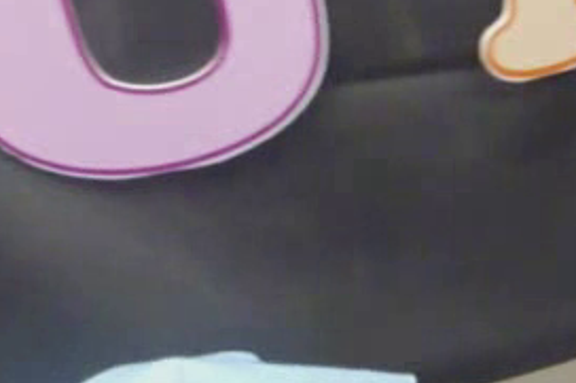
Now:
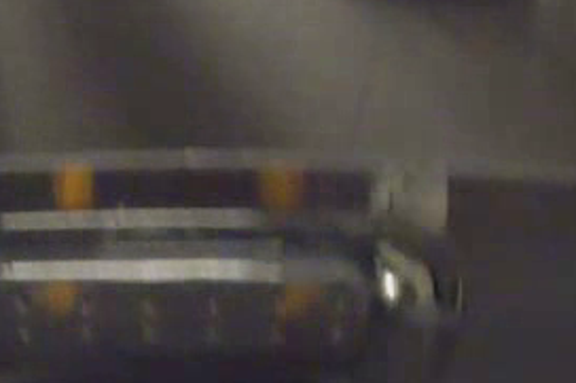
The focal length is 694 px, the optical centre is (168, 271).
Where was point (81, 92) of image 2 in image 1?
out of view
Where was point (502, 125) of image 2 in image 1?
[279, 265]
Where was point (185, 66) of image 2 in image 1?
[13, 276]
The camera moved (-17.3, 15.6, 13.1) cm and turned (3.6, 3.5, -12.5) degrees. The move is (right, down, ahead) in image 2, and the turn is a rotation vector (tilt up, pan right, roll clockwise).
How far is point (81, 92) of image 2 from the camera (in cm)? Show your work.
Same point in image 1: out of view, so can't triangulate
Estimated depth ≈ 42.9 cm
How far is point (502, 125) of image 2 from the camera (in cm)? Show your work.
Same point in image 1: (279, 265)
Lens distortion: too large to triangulate
Estimated depth ≈ 41.6 cm
